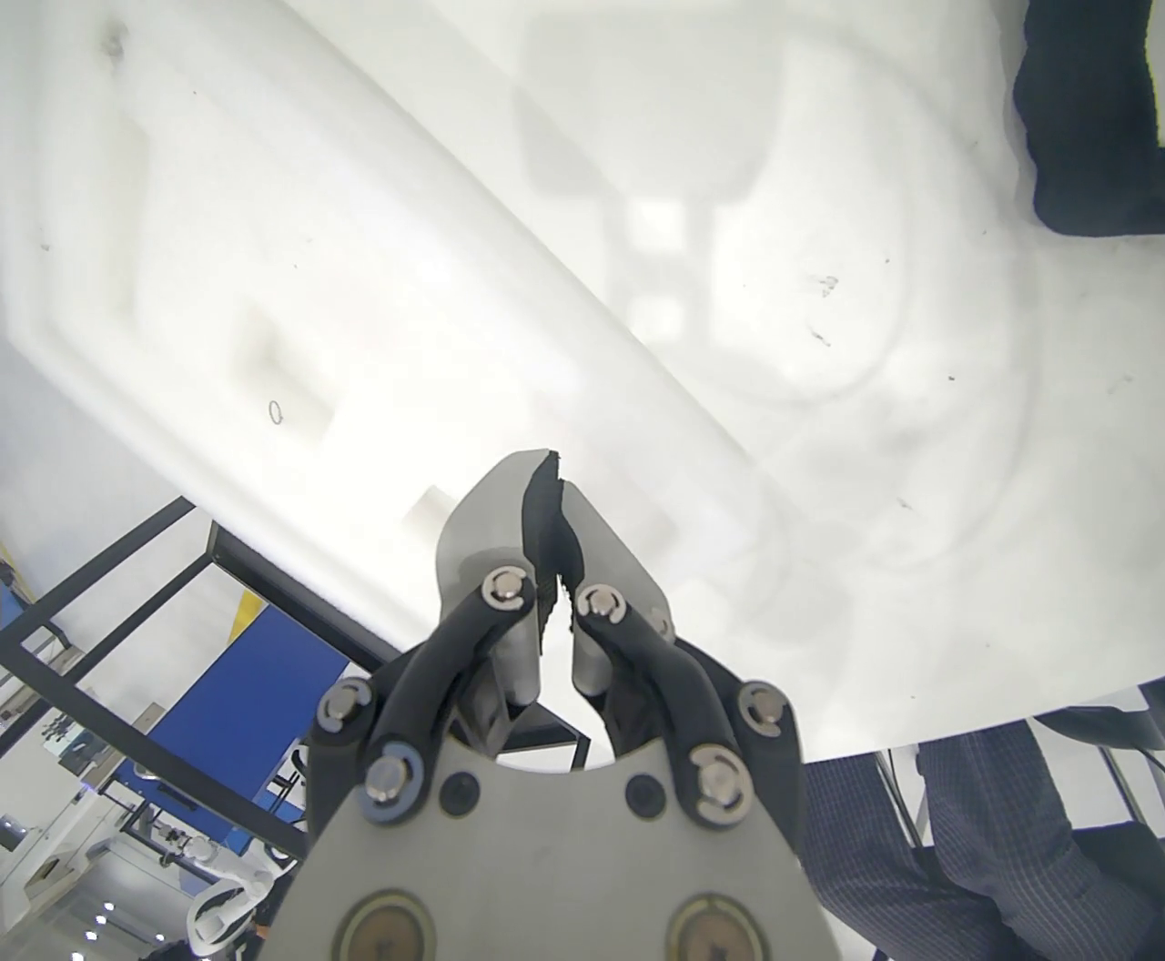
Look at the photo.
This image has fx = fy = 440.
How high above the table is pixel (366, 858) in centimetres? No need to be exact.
15
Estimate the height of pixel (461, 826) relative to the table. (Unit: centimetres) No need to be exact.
14
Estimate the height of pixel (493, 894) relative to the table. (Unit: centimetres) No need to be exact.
15
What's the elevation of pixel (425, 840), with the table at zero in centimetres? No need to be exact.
14
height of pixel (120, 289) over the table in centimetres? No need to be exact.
3
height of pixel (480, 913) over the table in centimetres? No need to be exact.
15
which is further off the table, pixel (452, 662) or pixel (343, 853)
pixel (343, 853)
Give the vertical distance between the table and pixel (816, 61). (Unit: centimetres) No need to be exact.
0
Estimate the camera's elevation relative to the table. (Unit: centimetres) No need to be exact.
15
